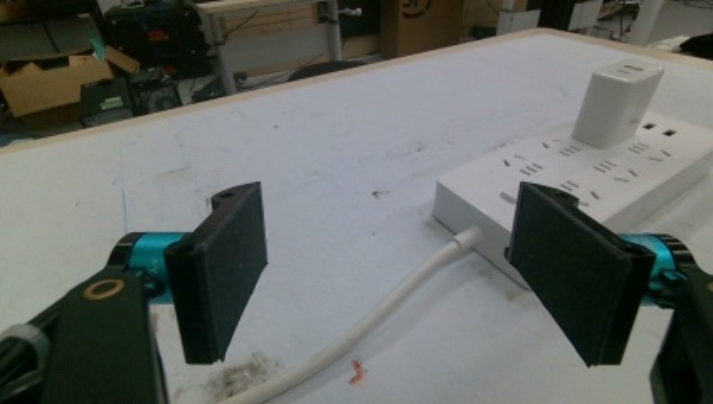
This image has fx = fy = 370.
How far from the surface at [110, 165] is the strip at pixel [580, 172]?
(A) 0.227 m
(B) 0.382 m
(B) 0.382 m
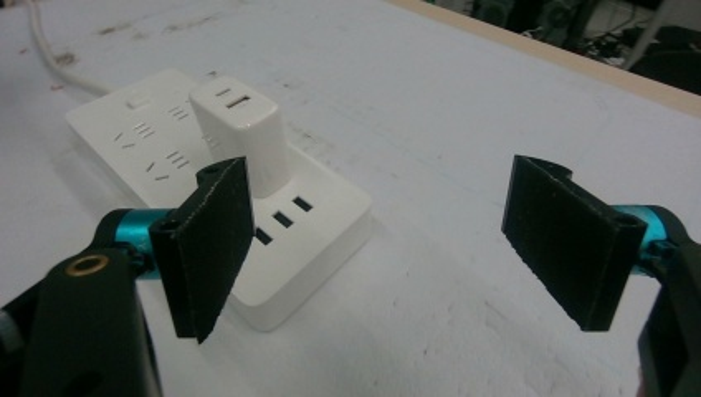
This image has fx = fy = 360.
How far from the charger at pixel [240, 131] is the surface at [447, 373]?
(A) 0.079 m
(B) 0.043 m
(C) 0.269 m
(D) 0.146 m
(D) 0.146 m
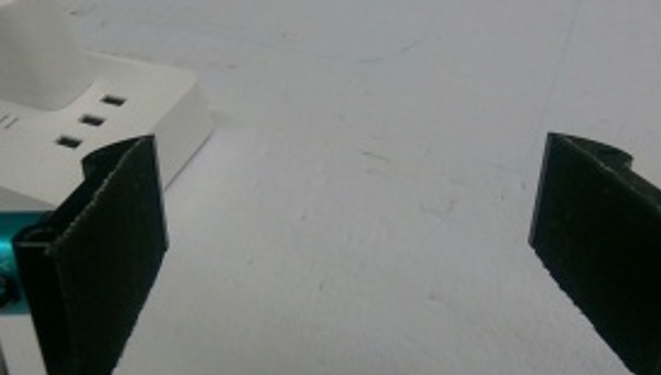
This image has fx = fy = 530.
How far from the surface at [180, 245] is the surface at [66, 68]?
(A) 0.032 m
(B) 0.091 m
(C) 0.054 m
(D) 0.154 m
(B) 0.091 m
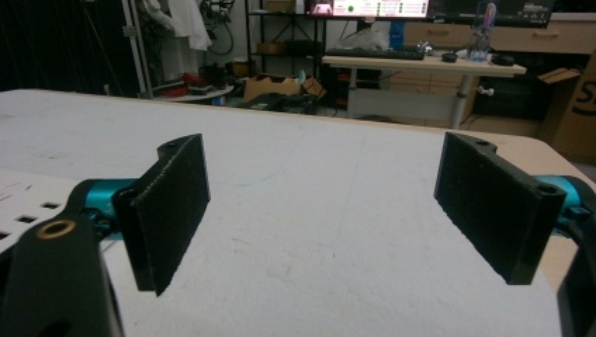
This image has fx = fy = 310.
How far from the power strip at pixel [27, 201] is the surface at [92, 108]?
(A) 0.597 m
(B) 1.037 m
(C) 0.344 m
(C) 0.344 m
